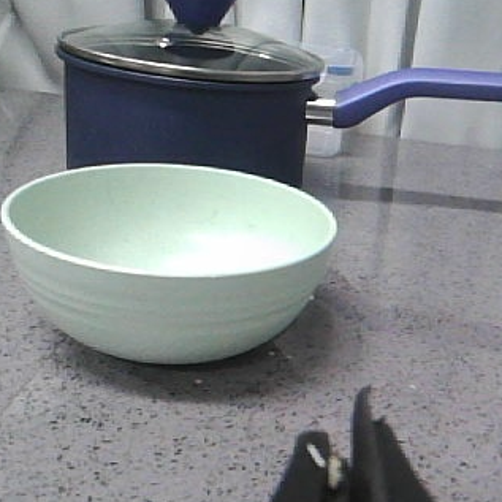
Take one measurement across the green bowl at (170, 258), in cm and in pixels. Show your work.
True size ≈ 11.7 cm
Opposite edges: (15, 263), (328, 263)
Size in the image = 328 - 15 = 313 px
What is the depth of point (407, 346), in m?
0.356
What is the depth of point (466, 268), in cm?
45.5
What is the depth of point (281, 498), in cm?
9.1
